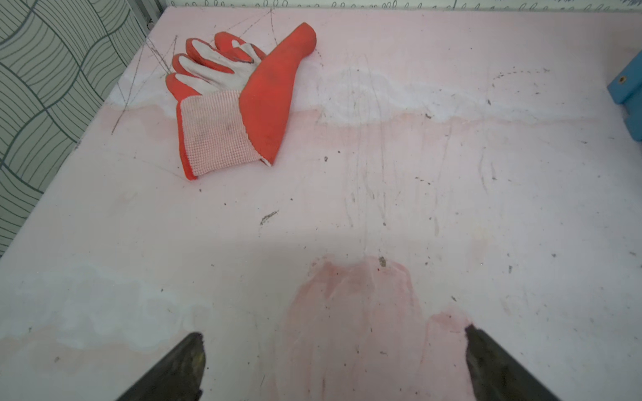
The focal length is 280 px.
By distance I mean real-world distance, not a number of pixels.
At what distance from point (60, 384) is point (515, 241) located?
27.3cm

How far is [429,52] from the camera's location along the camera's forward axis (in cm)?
26.8

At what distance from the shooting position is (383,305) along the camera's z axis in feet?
0.539

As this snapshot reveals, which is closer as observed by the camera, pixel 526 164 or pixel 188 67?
pixel 526 164

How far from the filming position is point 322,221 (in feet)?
0.632

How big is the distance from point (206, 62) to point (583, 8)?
1.414ft

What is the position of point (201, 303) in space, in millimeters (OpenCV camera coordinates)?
(-71, 57, 175)

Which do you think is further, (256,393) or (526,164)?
(526,164)

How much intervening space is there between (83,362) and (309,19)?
33.1cm

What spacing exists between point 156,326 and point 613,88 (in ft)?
1.259

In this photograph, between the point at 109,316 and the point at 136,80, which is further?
the point at 136,80

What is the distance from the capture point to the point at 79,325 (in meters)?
0.175

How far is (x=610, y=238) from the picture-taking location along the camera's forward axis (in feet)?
0.556

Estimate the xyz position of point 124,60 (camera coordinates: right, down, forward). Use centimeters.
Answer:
(-24.5, -16.5, 36.0)

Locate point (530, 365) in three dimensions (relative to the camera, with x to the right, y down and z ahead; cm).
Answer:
(11.0, 8.1, 14.3)

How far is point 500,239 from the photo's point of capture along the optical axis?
0.576 ft

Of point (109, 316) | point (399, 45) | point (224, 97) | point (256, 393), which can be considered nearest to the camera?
point (256, 393)

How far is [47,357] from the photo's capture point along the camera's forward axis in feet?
0.554

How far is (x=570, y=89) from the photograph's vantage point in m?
0.232

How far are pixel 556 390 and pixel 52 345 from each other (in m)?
0.273

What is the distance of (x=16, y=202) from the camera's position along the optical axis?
258 millimetres

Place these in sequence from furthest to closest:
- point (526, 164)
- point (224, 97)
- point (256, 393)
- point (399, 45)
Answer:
point (399, 45) → point (224, 97) → point (526, 164) → point (256, 393)

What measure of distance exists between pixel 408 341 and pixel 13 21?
0.381 meters
